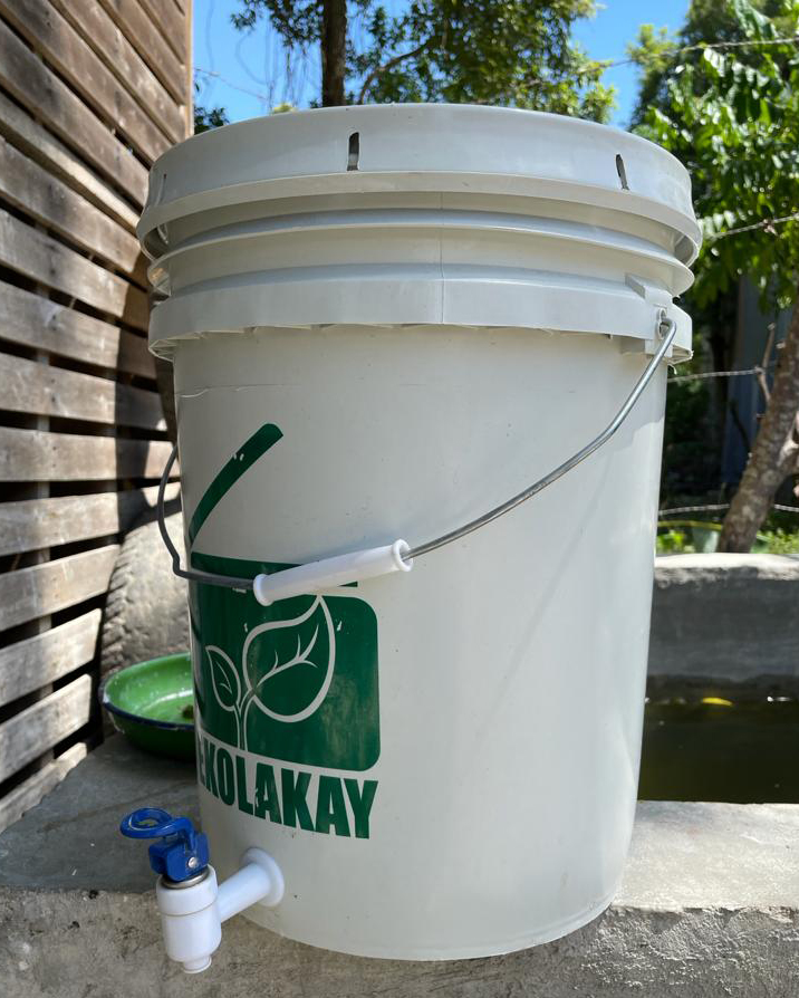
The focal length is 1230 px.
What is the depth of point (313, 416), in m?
0.615
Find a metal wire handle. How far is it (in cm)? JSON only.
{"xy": [483, 519], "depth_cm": 59.0}
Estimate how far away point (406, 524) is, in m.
0.610
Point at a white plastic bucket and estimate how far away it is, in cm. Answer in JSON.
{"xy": [421, 433], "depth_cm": 60.7}
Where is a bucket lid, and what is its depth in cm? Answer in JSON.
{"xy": [419, 162], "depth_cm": 57.8}
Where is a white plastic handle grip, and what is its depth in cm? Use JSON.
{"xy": [331, 573], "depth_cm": 59.9}
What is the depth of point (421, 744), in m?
0.623
